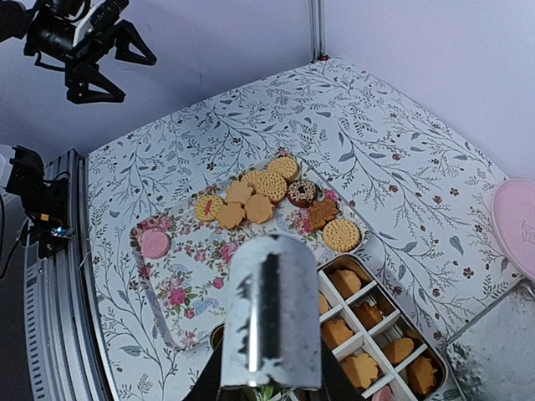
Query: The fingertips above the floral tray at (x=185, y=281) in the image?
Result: No.
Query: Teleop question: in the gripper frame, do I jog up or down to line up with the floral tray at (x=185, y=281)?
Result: Down.
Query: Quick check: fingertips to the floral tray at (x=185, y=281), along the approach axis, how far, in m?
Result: 0.211 meters.
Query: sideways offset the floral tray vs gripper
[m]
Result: 0.109 meters left.
